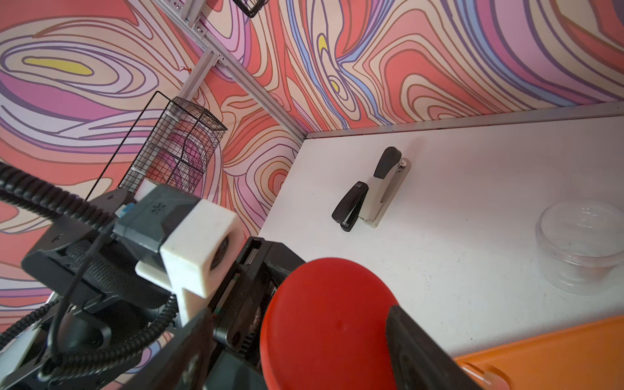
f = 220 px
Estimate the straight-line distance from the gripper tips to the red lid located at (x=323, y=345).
1.4 cm
